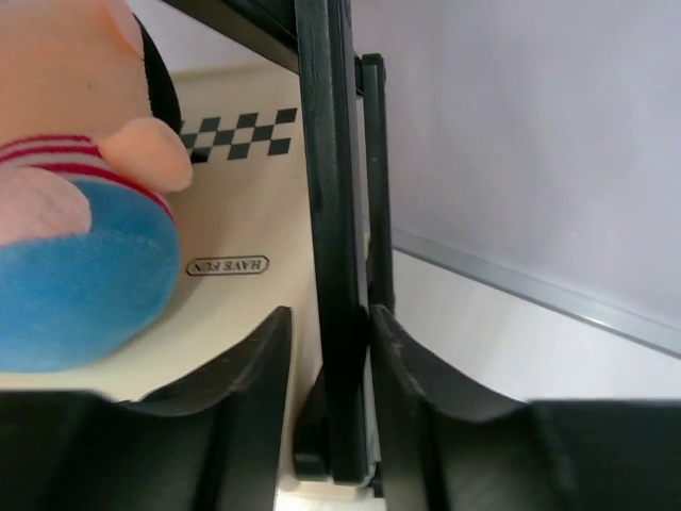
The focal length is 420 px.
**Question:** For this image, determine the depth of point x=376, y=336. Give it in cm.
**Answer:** 11.5 cm

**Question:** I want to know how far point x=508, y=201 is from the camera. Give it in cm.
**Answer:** 35.8 cm

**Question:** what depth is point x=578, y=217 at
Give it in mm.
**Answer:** 326 mm

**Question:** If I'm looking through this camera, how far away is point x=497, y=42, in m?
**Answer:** 0.264 m

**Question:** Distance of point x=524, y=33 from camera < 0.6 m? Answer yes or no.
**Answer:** yes

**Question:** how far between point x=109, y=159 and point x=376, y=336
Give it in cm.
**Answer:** 10.2 cm

